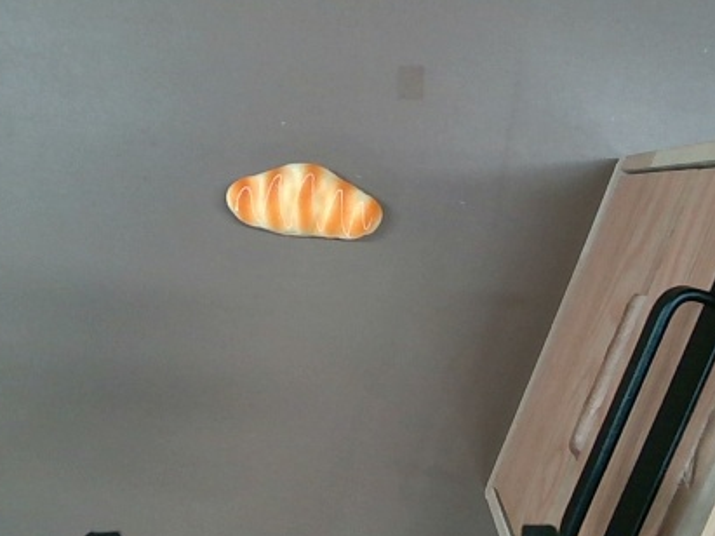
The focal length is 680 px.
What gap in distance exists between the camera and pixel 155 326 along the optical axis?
2.052 feet

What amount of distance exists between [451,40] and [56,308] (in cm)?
43.1

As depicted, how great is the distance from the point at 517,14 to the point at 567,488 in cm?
39.0

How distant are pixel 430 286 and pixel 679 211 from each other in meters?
0.228

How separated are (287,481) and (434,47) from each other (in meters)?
0.419

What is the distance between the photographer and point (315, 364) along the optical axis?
62.5 cm

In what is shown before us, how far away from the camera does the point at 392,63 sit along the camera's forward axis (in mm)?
590

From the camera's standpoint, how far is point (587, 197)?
598mm

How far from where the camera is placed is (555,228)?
602 mm

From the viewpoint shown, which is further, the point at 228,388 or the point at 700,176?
the point at 228,388

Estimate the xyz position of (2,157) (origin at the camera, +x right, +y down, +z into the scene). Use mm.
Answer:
(-318, -99, 611)

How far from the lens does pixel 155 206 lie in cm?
61.2

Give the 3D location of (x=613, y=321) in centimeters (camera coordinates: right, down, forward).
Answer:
(18.9, 3.9, 49.4)

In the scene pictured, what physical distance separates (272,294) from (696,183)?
1.177ft

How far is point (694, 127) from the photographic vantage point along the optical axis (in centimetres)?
58.9

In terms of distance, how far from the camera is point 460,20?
0.584 meters

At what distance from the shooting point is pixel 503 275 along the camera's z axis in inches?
23.99

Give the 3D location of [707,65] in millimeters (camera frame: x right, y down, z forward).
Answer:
(303, -175, 582)

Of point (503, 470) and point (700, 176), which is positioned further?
point (503, 470)

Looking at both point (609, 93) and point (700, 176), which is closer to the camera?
point (700, 176)

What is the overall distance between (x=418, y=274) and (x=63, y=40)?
37.2 cm
